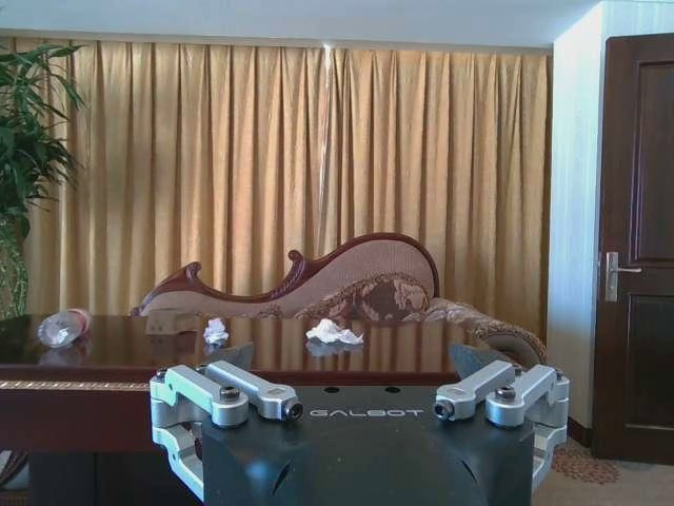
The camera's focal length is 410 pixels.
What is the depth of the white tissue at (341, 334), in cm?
92.7
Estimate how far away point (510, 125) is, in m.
2.854
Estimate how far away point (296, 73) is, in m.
2.778
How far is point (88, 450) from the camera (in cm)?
69.6
